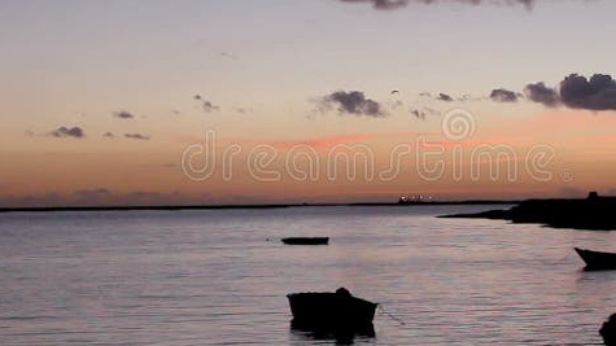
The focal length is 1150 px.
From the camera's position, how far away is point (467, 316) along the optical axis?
63771 millimetres

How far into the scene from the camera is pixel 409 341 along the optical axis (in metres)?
52.8

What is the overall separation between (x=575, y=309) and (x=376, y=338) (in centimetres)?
1921

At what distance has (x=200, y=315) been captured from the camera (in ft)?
223

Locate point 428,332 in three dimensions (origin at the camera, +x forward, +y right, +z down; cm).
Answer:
(5655, 596, 788)

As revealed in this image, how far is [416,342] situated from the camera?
5220 cm

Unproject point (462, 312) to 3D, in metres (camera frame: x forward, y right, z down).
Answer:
(66.31, 8.95, 8.13)

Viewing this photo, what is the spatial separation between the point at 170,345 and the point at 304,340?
241 inches

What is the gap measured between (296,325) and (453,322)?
8.91 metres

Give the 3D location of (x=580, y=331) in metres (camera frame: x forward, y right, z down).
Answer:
(55.26, 13.23, 7.70)

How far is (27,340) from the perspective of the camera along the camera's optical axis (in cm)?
5706

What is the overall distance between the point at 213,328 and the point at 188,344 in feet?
23.7

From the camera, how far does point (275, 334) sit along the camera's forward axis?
2227 inches

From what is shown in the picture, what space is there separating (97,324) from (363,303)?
55.1 feet

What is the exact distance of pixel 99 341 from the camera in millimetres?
55993

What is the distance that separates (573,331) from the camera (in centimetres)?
5553

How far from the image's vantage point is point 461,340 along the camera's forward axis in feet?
173

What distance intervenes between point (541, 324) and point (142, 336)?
20312 millimetres
